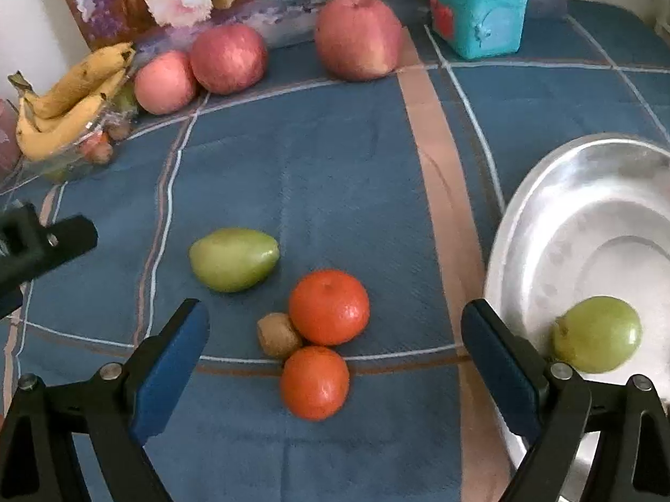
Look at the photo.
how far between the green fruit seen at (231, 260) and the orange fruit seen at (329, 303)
6.2 cm

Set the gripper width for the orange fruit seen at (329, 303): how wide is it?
4.0 cm

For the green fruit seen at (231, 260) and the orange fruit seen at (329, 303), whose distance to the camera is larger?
the green fruit

